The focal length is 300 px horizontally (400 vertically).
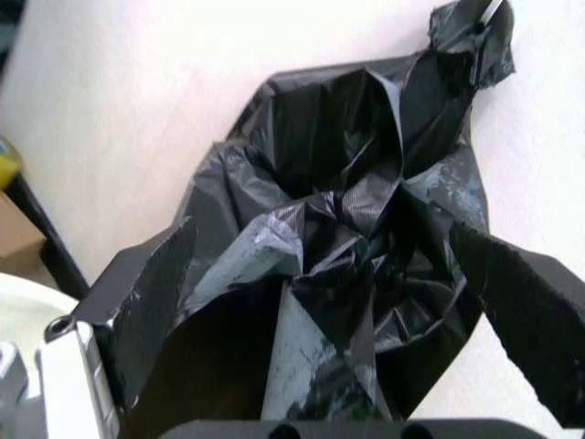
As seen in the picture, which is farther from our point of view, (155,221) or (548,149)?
(155,221)

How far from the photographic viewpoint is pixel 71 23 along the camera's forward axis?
1.494ft

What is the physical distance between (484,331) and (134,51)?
50.5 centimetres

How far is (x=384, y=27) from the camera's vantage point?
304 millimetres

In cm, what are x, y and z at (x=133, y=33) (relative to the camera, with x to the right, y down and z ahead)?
(-22.1, -19.8, 41.6)

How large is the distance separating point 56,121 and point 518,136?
0.635 meters

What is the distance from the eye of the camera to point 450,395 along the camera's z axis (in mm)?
303

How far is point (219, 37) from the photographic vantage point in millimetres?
370

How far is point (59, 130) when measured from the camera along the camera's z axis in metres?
0.482

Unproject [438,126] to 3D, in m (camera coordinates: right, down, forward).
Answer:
(0.136, -0.064, 0.272)

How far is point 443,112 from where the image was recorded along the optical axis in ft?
0.885

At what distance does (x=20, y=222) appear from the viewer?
1.543ft

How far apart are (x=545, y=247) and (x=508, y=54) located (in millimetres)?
133

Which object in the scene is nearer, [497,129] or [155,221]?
[497,129]

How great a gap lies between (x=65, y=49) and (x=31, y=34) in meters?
0.081

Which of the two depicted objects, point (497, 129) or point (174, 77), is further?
point (174, 77)

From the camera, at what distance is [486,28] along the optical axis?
0.249 m

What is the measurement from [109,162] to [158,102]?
11.8 centimetres

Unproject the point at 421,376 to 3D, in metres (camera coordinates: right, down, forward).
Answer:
(0.132, 0.117, 0.295)

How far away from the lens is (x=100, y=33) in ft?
1.434

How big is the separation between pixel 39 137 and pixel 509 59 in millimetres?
663
